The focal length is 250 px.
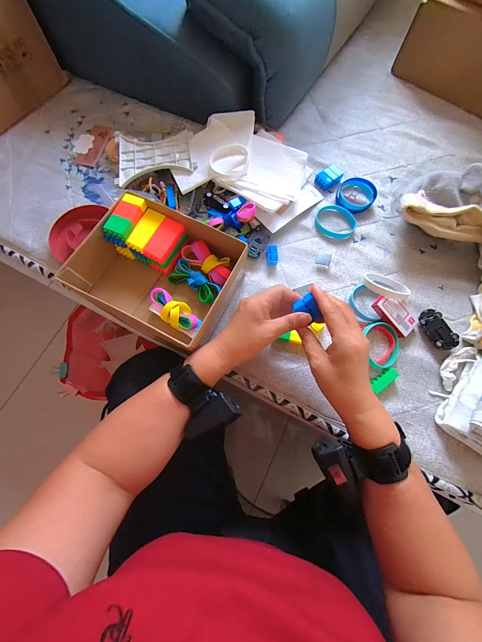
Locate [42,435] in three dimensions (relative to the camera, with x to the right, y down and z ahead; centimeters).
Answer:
(-72.1, 41.4, 91.9)

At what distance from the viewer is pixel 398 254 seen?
1.474 feet

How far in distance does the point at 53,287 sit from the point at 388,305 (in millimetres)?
578

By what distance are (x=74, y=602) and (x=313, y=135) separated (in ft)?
2.395

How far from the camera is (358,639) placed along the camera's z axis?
19.8cm

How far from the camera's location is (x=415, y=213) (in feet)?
1.353

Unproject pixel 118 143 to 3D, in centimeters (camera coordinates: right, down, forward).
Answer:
(-23.3, -33.7, 48.1)

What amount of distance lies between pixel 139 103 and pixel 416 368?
753 millimetres

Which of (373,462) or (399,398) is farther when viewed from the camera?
(399,398)

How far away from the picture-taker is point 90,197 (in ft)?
1.560

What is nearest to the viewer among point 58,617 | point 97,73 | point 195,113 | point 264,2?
point 58,617

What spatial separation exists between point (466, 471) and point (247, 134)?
0.621 metres

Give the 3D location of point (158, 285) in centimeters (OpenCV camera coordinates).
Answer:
(-13.4, -5.8, 41.2)

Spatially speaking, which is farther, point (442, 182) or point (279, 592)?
point (442, 182)

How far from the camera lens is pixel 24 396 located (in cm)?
83.2

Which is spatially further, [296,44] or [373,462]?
[296,44]

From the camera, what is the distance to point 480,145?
0.521 m

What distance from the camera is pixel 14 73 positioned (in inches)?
19.53

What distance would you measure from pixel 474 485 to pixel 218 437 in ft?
1.182

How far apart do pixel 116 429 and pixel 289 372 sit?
0.240 meters

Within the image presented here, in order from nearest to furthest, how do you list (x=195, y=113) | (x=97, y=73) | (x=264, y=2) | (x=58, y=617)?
(x=58, y=617)
(x=264, y=2)
(x=195, y=113)
(x=97, y=73)

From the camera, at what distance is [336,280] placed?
432mm

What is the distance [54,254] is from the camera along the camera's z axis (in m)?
0.426
